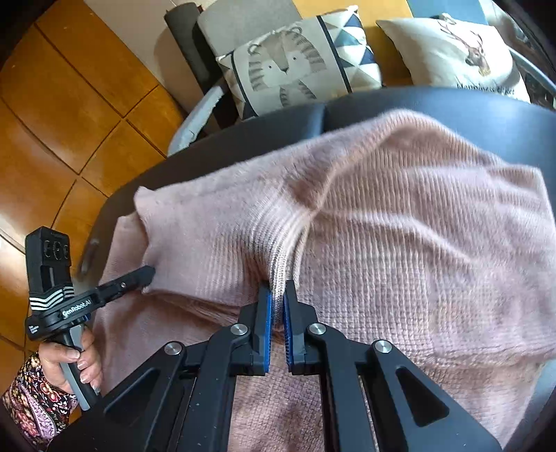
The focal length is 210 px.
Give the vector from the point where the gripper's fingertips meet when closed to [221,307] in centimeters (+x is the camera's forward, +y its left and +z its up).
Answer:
(0.5, 3.6, -1.5)

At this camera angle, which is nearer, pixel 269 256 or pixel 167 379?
pixel 167 379

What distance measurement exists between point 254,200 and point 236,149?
0.17 metres

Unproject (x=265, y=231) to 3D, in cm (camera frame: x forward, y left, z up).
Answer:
(12.8, 0.5, 0.0)

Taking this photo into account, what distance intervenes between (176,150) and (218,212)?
46.5cm

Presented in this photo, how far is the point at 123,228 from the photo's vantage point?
316mm

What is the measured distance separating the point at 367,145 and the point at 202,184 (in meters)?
0.15

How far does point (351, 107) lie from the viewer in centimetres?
22.2

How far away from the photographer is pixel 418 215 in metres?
0.11

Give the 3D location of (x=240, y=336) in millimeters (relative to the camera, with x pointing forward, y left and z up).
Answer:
(74, 13, -41)

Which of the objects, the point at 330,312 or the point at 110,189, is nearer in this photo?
the point at 330,312

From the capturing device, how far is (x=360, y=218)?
0.12 m

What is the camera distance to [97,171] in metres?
0.68

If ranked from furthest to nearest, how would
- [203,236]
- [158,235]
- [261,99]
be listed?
[261,99]
[158,235]
[203,236]

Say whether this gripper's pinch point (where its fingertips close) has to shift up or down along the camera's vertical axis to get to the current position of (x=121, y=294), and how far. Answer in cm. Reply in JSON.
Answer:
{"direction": "down", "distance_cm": 2.9}

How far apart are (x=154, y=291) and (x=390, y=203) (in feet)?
0.69

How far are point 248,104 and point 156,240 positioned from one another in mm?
618

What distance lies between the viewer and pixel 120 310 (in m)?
0.23

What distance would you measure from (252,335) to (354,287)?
0.06 metres

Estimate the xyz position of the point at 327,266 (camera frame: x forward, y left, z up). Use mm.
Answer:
(124, -32, -21)

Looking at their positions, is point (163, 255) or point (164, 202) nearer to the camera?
point (163, 255)

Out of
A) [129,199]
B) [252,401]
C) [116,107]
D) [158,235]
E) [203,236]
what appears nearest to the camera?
[252,401]

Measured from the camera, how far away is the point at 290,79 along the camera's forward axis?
1.747ft

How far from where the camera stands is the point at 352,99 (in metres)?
0.23

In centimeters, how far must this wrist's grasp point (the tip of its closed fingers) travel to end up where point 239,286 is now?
2.3

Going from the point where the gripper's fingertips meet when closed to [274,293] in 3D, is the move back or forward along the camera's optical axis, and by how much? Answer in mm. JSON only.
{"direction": "back", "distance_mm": 20}

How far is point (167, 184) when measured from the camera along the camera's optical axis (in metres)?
0.36
